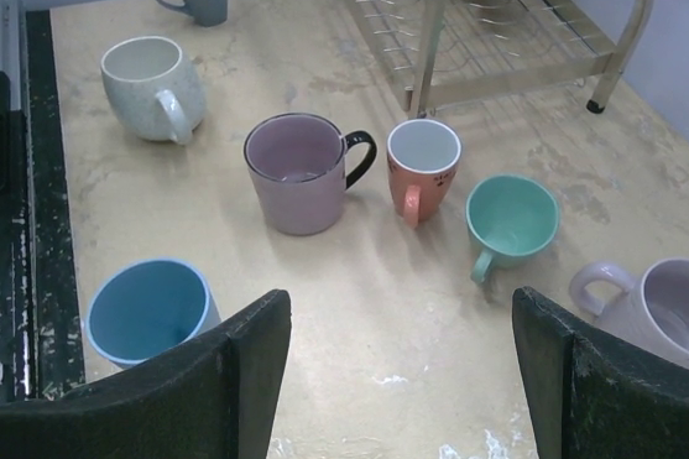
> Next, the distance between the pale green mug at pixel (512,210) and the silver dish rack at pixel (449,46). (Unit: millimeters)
323mm
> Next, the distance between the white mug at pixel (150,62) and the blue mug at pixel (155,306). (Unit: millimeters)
301mm
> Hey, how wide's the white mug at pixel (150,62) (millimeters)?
91mm
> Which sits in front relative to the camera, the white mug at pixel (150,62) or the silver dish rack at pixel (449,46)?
the white mug
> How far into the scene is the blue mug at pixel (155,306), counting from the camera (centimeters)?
36.6cm
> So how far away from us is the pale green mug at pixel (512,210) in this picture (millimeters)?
486mm
